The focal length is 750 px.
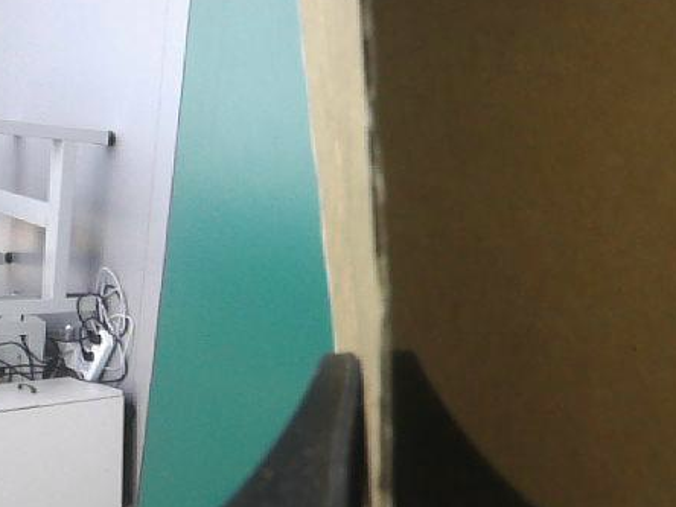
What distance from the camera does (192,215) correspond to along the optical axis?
21.83 inches

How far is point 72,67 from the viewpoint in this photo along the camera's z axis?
95.62 inches

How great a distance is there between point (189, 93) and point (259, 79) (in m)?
0.090

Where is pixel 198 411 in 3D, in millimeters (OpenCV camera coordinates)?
(-99, 113, 551)

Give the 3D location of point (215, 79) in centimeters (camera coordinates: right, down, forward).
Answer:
(-8.6, -12.3, 52.8)

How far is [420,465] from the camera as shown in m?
0.084

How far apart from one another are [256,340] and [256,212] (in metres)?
0.083

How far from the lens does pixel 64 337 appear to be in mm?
2406

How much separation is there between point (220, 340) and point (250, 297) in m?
0.048

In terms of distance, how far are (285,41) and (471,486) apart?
41.8 cm

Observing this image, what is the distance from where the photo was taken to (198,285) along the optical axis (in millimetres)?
550

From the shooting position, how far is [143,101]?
207.3 centimetres

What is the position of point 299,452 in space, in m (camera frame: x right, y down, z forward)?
(-0.004, 0.023, 0.088)

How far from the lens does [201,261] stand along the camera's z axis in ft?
1.792

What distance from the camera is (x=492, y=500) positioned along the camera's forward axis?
0.077m

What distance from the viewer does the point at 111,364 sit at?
2239mm
